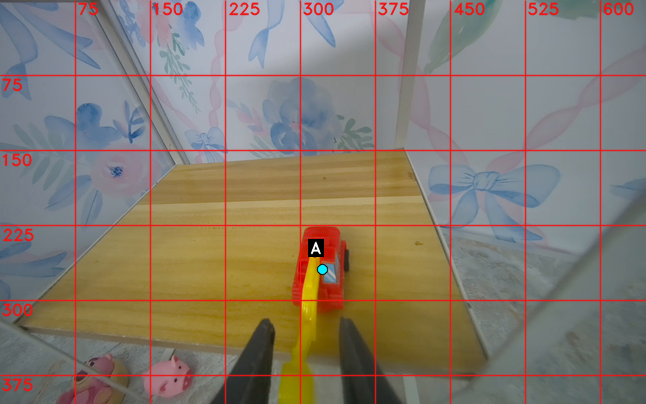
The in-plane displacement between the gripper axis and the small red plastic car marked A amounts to 1 cm right and 0 cm up.
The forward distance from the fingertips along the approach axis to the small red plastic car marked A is 3 cm.
